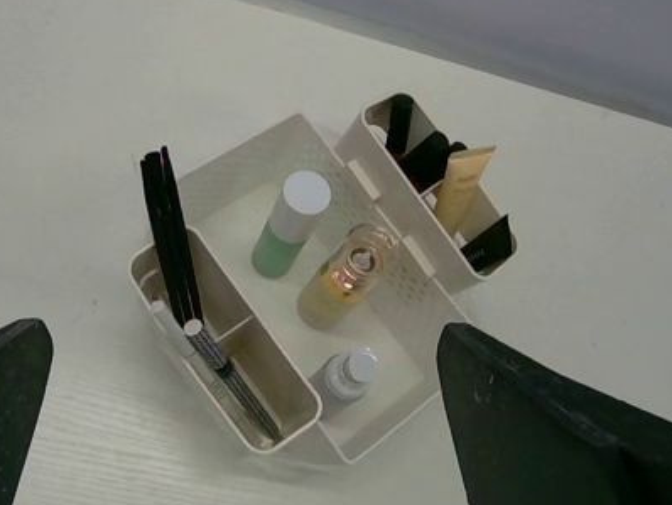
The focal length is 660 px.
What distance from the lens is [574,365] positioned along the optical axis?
54.5 centimetres

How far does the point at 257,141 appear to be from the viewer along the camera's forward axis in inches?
17.14

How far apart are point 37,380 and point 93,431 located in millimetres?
317

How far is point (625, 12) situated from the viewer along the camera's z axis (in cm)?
59.9

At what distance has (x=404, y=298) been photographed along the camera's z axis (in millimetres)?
461

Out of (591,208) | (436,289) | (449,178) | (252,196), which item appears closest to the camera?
(449,178)

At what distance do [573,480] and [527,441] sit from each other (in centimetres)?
1.5

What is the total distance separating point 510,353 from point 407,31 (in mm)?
576

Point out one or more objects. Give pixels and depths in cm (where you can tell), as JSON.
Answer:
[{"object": "white box", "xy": [242, 431]}, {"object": "gold bottle", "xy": [346, 279], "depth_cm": 41.5}, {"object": "grey-lilac bottle", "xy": [346, 375], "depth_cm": 38.7}, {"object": "pale green bottle", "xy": [287, 230], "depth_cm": 41.8}]

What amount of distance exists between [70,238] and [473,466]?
410mm

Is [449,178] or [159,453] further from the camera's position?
[159,453]

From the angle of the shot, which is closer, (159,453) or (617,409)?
(617,409)

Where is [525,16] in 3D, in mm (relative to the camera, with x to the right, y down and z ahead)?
(171, -215, 620)

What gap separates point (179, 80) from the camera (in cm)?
54.5

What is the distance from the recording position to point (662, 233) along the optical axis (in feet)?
2.038

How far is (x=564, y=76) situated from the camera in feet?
2.215

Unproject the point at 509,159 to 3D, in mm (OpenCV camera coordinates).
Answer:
(153, -83, 607)

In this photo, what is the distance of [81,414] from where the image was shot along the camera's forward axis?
42.7 cm
